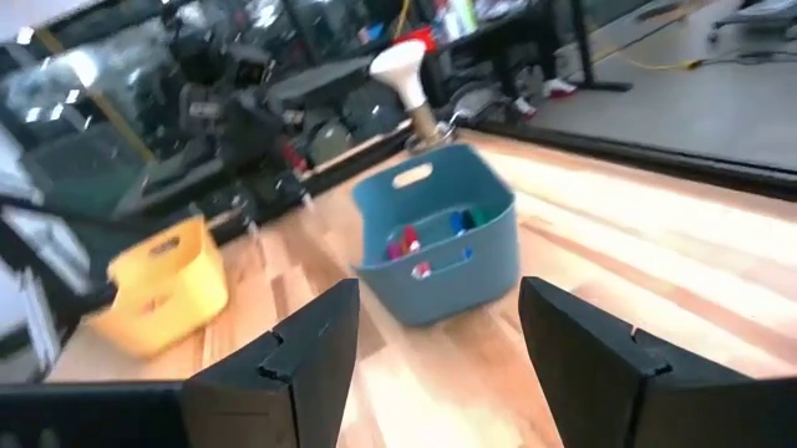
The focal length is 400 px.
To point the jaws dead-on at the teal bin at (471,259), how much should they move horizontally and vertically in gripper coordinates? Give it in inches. Aligning the claw with the teal bin at (471,259) in the gripper frame takes 1.5 inches to the right and 3.1 inches down.
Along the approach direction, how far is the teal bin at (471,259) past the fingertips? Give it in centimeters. Roughly 18.3 centimeters.
